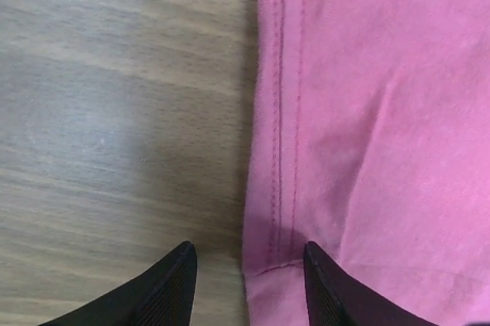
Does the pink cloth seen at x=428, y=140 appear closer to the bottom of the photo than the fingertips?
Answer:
no
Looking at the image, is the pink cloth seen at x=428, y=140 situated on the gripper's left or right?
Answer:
right
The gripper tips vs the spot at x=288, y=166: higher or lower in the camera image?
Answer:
lower
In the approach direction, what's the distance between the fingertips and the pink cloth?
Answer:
roughly 27 mm
